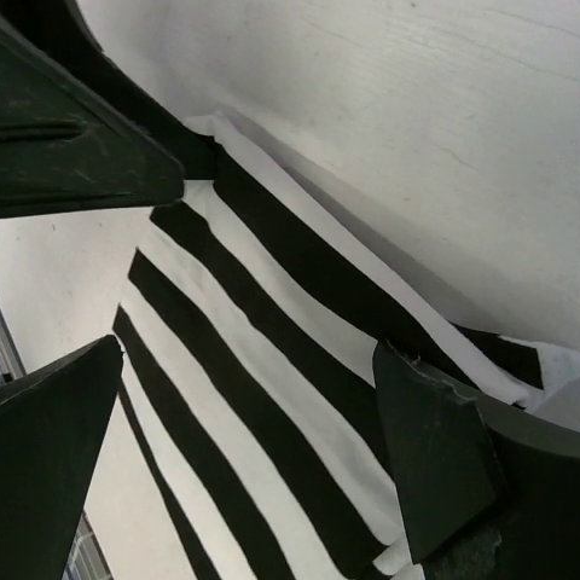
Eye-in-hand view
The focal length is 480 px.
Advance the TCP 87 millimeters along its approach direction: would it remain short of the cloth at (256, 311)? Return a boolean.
false
